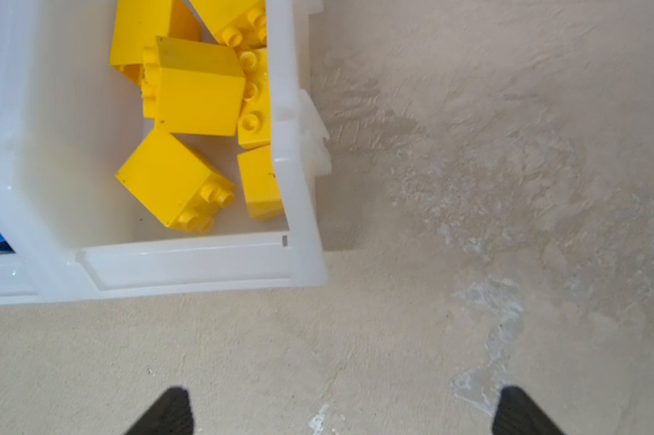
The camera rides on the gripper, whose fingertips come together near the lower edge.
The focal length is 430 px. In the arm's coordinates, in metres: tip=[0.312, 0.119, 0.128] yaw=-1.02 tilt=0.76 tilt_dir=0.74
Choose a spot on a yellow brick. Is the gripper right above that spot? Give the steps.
Yellow brick: pixel (200, 95)
Spot straight below the gripper: (382, 357)
Offset right in the image ≈ -0.078 m
Offset up in the image ≈ 0.112 m
Image right, in the arm's axes = (cos(yaw), sin(yaw)) = (cos(-1.02), sin(-1.02)) = (0.523, -0.852)
Image up, in the arm's axes = (-sin(yaw), cos(yaw)) = (0.852, 0.523)
Move = offset right · image right + offset up · image up = -0.078 · (0.523, -0.852) + 0.112 · (0.852, 0.523) = (0.055, 0.125) m
Target = tip + move = (0.312, 0.119) + (0.055, 0.125) = (0.367, 0.244) m
Length of the move = √(0.055² + 0.125²) = 0.137 m
Lined up (within 0.02 m)? 0.137 ≥ 0.02, so no
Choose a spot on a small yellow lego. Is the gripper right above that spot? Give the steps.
Small yellow lego: pixel (167, 174)
Spot straight below the gripper: (382, 357)
Offset right in the image ≈ -0.095 m
Offset up in the image ≈ 0.078 m
Image right, in the arm's axes = (cos(yaw), sin(yaw)) = (cos(-1.02), sin(-1.02)) = (0.523, -0.852)
Image up, in the arm's axes = (-sin(yaw), cos(yaw)) = (0.852, 0.523)
Move = offset right · image right + offset up · image up = -0.095 · (0.523, -0.852) + 0.078 · (0.852, 0.523) = (0.017, 0.122) m
Target = tip + move = (0.312, 0.119) + (0.017, 0.122) = (0.329, 0.241) m
Length of the move = √(0.017² + 0.122²) = 0.123 m
Lined up (within 0.02 m)? 0.123 ≥ 0.02, so no
